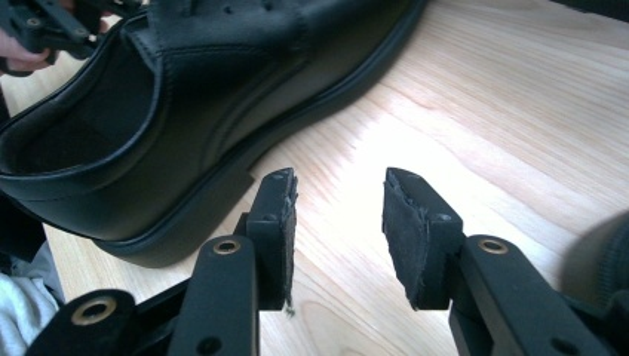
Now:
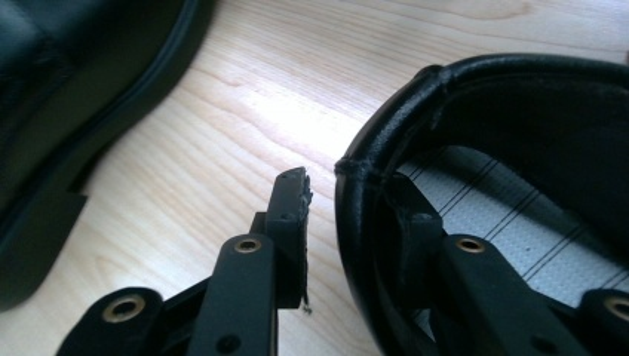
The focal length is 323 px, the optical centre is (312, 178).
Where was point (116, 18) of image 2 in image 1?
[352, 25]
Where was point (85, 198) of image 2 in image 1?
[253, 180]
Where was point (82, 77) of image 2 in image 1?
[308, 70]
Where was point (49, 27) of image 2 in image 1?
[309, 22]
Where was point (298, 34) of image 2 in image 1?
[504, 73]
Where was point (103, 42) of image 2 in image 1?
[335, 43]
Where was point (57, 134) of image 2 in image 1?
[267, 115]
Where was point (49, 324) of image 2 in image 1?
hidden
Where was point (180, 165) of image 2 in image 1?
[360, 170]
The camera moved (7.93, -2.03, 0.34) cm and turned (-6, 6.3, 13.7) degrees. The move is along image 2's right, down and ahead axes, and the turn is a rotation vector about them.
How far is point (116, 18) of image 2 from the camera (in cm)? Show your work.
Same point in image 1: (352, 25)
Lens distortion: small
Corrected for the turn = (352, 25) rotated by (6, -6.3, -13.7) degrees = (274, -19)
Shift in x = 274 - 116 = 158 px
Pixels from centre = 274 - 312 = -38 px
Depth = (focal length * move right - pixels from centre * move ahead) / shift = (323 * 7.93 - (-38) * 0.34) / 158 = (2561.39 - (-12.92)) / 158 = 2574.31 / 158 = 16.3 cm
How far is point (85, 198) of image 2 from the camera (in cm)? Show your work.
Same point in image 1: (253, 180)
Lens distortion: small
Corrected for the turn = (253, 180) rotated by (6, -6.3, -13.7) degrees = (214, 165)
Shift in x = 214 - 85 = 129 px
Pixels from centre = 214 - 312 = -98 px
Depth = (focal length * move right - pixels from centre * move ahead) / shift = (323 * 7.93 - (-98) * 0.34) / 129 = (2561.39 - (-33.32)) / 129 = 2594.71 / 129 = 20.1 cm
